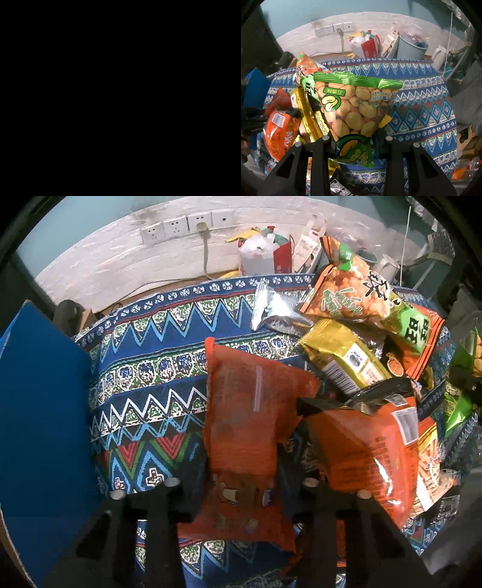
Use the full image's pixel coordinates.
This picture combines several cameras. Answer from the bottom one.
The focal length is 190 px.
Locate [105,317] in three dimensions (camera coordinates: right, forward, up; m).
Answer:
(-0.157, 0.159, 0.095)

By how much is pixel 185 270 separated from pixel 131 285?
0.794ft

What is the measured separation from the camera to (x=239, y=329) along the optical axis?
6.55 inches

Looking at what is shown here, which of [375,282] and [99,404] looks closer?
[375,282]

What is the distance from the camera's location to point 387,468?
65mm

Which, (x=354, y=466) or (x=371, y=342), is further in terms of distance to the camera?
(x=371, y=342)

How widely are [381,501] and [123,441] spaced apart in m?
0.17

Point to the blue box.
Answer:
(41, 406)

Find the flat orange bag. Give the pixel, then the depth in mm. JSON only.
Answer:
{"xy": [247, 419], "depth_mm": 103}

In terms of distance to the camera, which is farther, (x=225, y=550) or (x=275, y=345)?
(x=275, y=345)

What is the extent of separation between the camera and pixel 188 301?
160 mm

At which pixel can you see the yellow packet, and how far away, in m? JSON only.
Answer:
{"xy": [340, 355], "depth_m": 0.119}

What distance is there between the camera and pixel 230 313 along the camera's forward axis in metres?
0.17

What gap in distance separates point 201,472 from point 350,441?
0.254 feet

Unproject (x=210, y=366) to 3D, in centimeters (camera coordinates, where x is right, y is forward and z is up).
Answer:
(-1.9, 11.8, 2.1)

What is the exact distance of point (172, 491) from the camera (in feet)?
0.23

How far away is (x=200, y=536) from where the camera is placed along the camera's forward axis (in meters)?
0.09

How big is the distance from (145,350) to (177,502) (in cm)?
13.2

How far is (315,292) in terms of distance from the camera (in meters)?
0.13

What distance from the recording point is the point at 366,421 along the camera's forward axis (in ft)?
0.27
